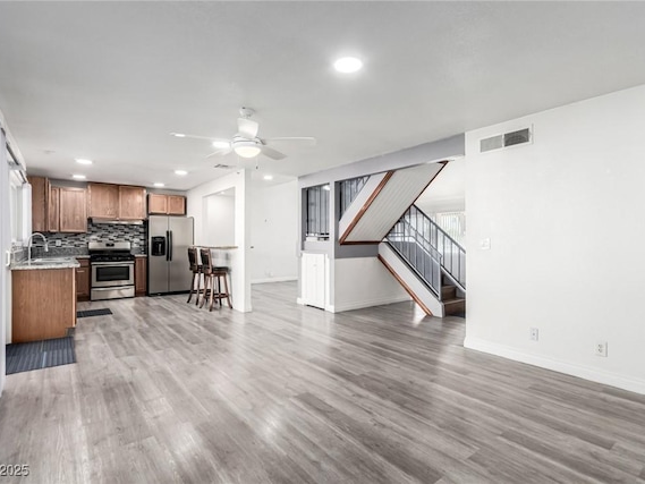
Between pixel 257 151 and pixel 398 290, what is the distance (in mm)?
4672

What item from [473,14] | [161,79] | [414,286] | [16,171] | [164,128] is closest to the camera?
[473,14]

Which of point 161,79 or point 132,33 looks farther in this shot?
point 161,79

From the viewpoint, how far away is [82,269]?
738 cm

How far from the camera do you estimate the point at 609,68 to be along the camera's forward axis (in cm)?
257

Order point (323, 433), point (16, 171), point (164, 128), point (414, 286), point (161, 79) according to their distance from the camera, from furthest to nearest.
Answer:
1. point (414, 286)
2. point (16, 171)
3. point (164, 128)
4. point (161, 79)
5. point (323, 433)

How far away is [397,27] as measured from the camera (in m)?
2.08

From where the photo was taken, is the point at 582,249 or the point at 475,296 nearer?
the point at 582,249

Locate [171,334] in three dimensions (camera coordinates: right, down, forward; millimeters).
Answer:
(-1948, 1203, 4751)

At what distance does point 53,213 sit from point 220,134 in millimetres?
5231

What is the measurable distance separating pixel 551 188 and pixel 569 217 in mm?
313

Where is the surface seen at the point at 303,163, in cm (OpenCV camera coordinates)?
(-31, -125, 585)

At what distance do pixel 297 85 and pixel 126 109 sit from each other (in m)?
1.71

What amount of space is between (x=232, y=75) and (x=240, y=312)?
4328 millimetres

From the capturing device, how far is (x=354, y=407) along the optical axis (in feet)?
8.80

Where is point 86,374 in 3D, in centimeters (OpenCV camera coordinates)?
(-217, 122, 339)

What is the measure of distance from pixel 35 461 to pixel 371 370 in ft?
8.16

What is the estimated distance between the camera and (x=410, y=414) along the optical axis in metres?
2.57

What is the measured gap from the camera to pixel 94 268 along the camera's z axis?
733 centimetres

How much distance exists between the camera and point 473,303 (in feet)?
13.4

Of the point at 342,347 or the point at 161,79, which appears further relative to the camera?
the point at 342,347

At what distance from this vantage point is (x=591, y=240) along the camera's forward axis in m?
3.16

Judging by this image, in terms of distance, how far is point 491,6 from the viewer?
1878 millimetres
